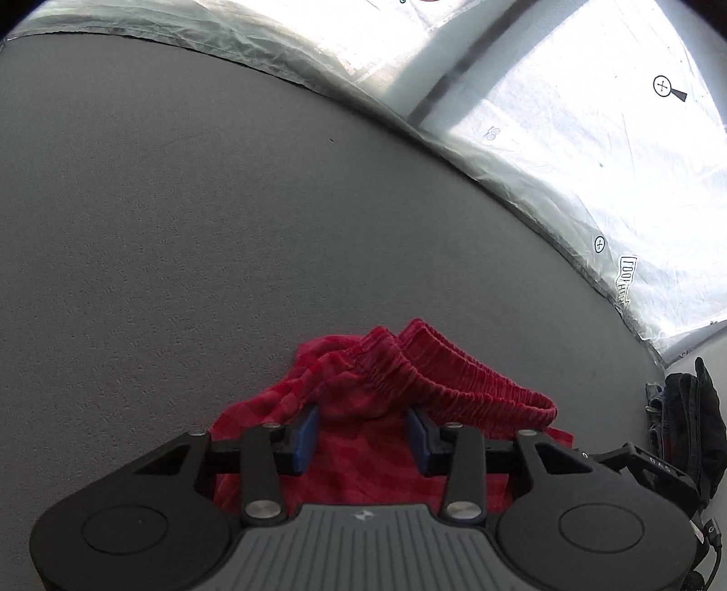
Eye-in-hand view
<question>What depth does the camera see the red checked garment @ [364, 400] at, in mm?</question>
<answer>143</answer>
<question>What depth does the camera see the crinkled translucent sheet @ [590, 136] at, in mm?</question>
<answer>292</answer>
<question>What depth does the camera see the surface at [385, 213] at, in mm?</question>
<answer>270</answer>
<question>What depth does the camera see the surface at [222, 338] at, in mm?</question>
<answer>165</answer>
